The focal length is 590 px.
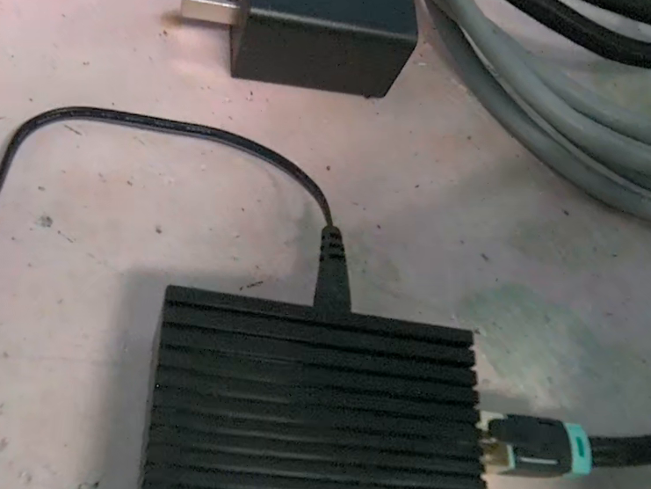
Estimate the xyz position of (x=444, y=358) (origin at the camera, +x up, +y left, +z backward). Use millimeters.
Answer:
(-23, -24, -123)

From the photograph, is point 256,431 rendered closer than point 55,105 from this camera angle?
Yes

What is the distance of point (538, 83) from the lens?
0.207 meters

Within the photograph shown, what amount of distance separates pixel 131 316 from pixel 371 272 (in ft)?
0.211

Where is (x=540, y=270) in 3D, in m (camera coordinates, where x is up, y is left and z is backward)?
(-0.009, -0.063, -0.182)

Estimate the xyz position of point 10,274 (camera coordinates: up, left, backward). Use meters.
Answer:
(-0.007, 0.072, -0.129)

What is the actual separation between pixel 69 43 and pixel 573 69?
17.5cm

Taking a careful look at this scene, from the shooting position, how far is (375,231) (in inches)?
6.64

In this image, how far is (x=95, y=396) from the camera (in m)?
0.123

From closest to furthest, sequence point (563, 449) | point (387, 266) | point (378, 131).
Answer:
point (563, 449), point (387, 266), point (378, 131)

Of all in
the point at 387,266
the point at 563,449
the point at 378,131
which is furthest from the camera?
the point at 378,131

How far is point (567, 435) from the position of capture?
13.7cm

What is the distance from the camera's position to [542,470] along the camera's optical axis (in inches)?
5.33

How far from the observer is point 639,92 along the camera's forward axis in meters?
0.240

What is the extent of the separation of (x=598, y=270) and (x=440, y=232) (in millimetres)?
54

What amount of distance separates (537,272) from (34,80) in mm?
150

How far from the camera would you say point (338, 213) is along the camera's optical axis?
168 mm

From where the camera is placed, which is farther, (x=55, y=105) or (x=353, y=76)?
(x=353, y=76)

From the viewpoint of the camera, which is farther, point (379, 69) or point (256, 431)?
point (379, 69)

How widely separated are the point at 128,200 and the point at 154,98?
33 mm

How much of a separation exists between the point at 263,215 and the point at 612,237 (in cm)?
11.6

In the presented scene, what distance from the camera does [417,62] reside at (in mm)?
208

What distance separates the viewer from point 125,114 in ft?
0.520
